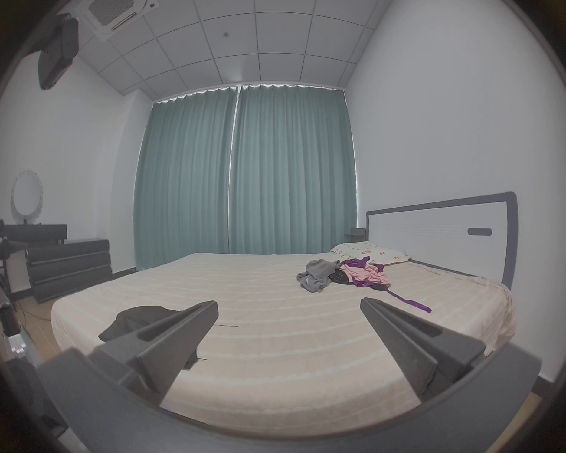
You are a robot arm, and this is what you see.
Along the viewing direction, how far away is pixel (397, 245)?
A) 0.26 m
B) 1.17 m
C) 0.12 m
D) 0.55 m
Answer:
B
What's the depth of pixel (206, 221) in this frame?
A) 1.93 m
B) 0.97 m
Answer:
A
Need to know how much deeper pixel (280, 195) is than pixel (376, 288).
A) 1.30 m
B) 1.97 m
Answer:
A
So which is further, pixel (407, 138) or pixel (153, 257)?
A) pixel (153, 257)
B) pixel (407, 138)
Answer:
A
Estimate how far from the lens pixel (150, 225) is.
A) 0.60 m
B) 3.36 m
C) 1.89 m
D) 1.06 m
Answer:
C
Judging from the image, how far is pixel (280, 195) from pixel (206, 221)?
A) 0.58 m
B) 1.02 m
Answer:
B
